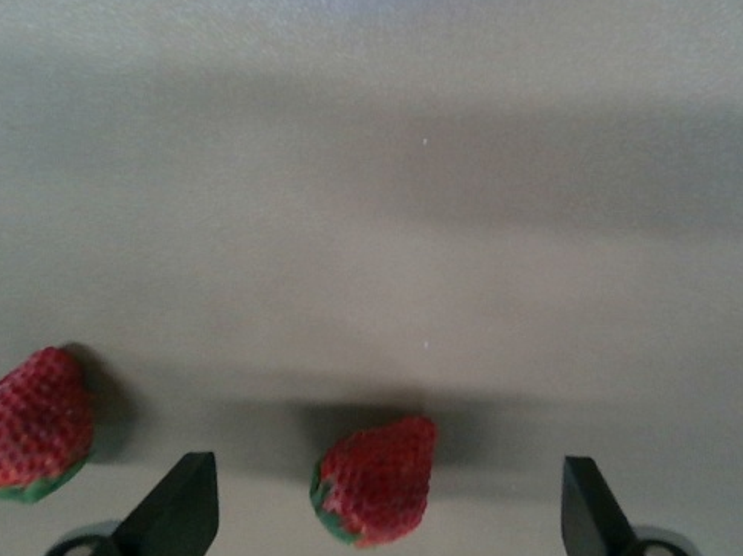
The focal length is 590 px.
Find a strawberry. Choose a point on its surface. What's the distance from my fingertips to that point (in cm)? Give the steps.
Where the fingertips would meet: at (396, 469), depth ≈ 16.4 cm
Strawberry: at (378, 478), depth ≈ 15.3 cm
Ahead = object depth − fingertip depth = 15.3 − 16.4 = -1.1 cm
Right of the fingertips ≈ -0.4 cm
Down from the fingertips ≈ -0.1 cm
Distance = √(ahead² + right² + down²) = √((-1.1)² + (-0.4)² + (-0.1)²) = 1.2 cm
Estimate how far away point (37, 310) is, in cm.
16.1
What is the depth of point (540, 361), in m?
0.162
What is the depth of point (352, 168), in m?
0.147
